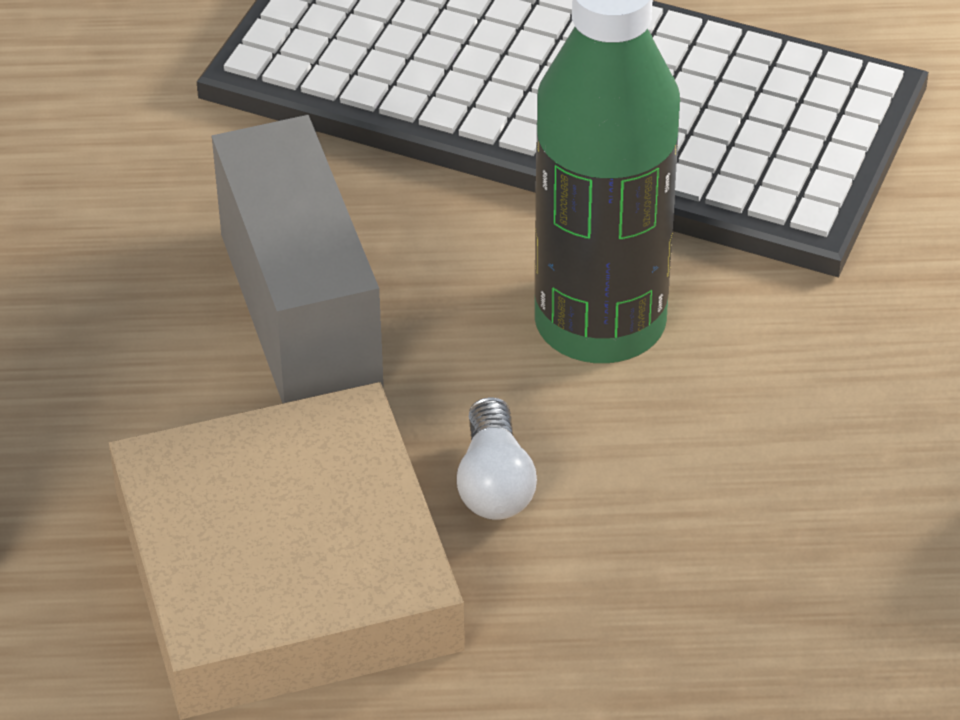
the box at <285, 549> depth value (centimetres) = 107
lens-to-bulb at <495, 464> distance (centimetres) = 110
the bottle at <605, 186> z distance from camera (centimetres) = 110
